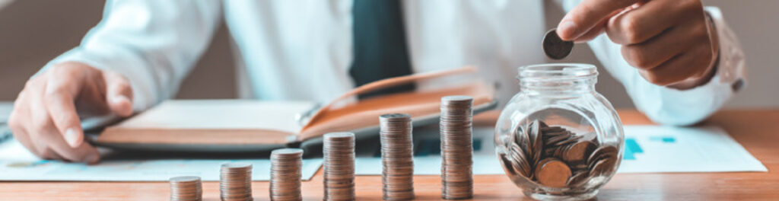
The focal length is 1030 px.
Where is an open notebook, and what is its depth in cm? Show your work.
Position in the image: (283, 117)
Endpoints: (93, 141), (491, 92)
Apparent span = √((491 - 93)² + (141 - 92)²) = 401 px
Physical span ≈ 34.3 cm
Distance = focal length × physical span / apparent span = 1030 × 34.3 / 401 = 88.1 cm
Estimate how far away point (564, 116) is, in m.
0.681
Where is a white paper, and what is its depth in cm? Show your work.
Position in the image: (636, 154)
Endpoints: (358, 160), (760, 163)
Apparent span = √((760 - 358)² + (163 - 160)²) = 402 px
Physical span ≈ 32.9 cm
Distance = focal length × physical span / apparent span = 1030 × 32.9 / 402 = 84.3 cm
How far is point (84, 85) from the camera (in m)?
0.948
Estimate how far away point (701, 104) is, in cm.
95.5
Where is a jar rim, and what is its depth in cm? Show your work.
Position in the image: (557, 71)
Endpoints: (519, 72), (596, 70)
Apparent span = √((596 - 519)² + (72 - 70)²) = 77 px
Physical span ≈ 5.2 cm
Distance = focal length × physical span / apparent span = 1030 × 5.2 / 77 = 69.6 cm
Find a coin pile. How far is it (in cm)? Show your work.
Position in the image: (558, 156)
Endpoints: (500, 154), (615, 162)
Apparent span = √((615 - 500)² + (162 - 154)²) = 115 px
Physical span ≈ 7.5 cm
Distance = focal length × physical span / apparent span = 1030 × 7.5 / 115 = 67.2 cm
